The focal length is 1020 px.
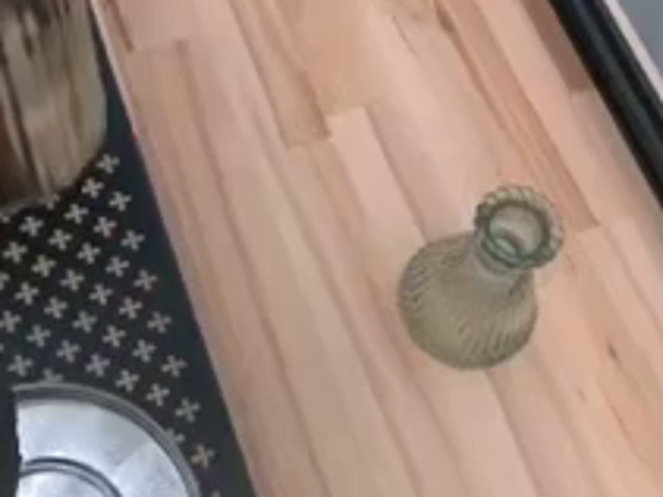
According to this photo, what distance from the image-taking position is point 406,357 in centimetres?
50.1

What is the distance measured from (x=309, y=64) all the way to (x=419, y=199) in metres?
0.10

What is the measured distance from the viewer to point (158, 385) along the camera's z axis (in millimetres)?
339

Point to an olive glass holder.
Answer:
[472, 294]

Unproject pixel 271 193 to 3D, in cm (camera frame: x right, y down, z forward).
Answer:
(-3.1, -2.9, 52.7)

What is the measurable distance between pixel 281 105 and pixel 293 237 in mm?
78

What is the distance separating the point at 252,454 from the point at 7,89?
0.25 meters

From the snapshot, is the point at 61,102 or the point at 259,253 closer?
the point at 61,102

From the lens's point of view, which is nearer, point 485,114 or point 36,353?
point 36,353

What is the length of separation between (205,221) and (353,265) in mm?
78

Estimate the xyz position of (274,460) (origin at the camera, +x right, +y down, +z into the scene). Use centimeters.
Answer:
(-2.7, 9.8, 47.2)

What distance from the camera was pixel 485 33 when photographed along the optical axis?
58.5 centimetres

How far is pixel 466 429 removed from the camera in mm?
491

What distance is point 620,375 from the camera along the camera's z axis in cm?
51.2

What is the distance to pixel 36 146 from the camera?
0.29 m

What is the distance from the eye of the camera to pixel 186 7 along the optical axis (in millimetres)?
566

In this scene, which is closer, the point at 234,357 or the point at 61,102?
the point at 61,102

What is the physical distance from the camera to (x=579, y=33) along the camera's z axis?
1.916 ft
